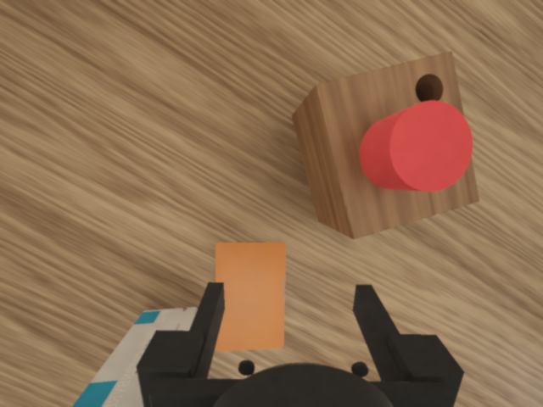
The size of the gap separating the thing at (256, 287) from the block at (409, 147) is 31mm.
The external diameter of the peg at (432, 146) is 38mm.
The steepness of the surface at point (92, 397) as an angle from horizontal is 90 degrees.
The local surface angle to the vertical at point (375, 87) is 90 degrees.
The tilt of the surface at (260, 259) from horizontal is 0 degrees.
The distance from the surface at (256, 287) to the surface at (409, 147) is 147mm.
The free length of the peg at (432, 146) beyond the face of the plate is 29mm.
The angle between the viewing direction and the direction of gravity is 8 degrees.
